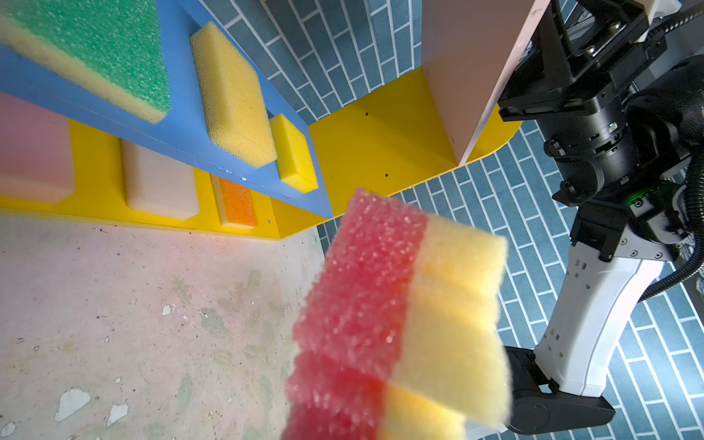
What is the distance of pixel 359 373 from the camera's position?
63 mm

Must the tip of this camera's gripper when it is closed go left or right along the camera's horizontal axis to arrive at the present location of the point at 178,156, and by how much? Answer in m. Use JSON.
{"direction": "left", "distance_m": 0.124}

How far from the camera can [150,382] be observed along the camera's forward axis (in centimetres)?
24.7

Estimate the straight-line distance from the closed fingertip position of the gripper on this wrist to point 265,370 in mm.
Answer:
364

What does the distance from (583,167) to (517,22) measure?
0.476 feet

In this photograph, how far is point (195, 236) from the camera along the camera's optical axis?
13.88 inches

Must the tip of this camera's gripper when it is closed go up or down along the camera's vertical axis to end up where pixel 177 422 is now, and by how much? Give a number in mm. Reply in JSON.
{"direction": "down", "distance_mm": 127}

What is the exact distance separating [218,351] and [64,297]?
0.17 metres

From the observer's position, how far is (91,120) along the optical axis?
5.40 inches

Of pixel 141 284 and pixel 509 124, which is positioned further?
pixel 509 124

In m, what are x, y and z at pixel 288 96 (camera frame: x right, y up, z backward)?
(-0.134, 0.330, -0.606)

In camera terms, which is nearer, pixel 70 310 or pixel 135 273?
pixel 70 310

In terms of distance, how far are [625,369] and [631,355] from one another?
3.3 centimetres

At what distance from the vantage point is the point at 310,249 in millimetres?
712

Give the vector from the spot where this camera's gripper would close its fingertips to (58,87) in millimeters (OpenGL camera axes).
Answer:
(-139, 122, -28)

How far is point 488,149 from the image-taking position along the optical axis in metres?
0.43

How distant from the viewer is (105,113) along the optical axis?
14.0cm

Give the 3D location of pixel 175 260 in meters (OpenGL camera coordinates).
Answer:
(-0.212, -0.023, -0.313)

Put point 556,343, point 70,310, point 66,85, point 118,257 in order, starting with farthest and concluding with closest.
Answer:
point 556,343, point 118,257, point 70,310, point 66,85

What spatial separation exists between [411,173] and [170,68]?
38.4 centimetres

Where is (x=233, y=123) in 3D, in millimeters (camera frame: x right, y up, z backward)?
(-95, 95, -215)

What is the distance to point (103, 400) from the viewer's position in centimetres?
21.1

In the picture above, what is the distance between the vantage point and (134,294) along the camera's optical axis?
259mm

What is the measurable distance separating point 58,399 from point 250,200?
317 millimetres

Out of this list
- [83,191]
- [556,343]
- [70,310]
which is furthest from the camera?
[556,343]

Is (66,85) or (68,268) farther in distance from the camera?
(68,268)

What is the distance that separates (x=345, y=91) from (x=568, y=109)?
54.7 centimetres
